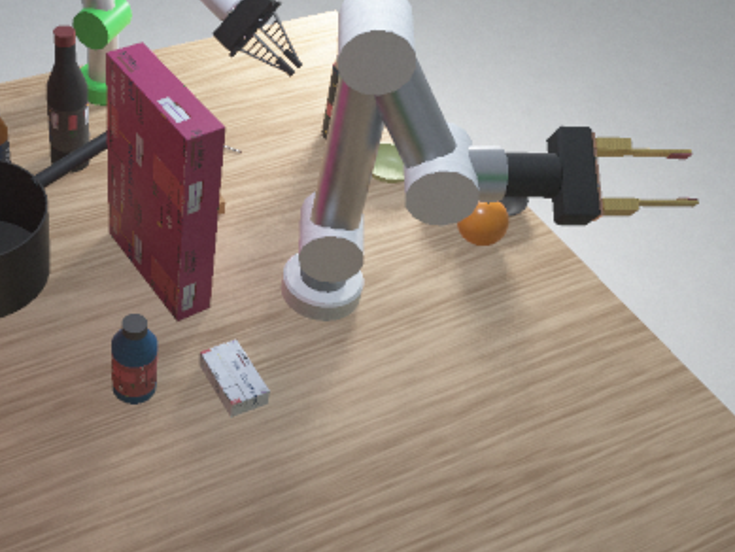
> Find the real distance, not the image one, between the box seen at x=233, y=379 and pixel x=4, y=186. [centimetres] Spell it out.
Forty-three centimetres
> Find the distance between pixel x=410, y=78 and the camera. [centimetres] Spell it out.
One hundred thirteen centimetres
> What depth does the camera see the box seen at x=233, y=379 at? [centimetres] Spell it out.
One hundred twenty-five centimetres
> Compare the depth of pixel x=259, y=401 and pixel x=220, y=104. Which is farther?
Pixel x=220, y=104
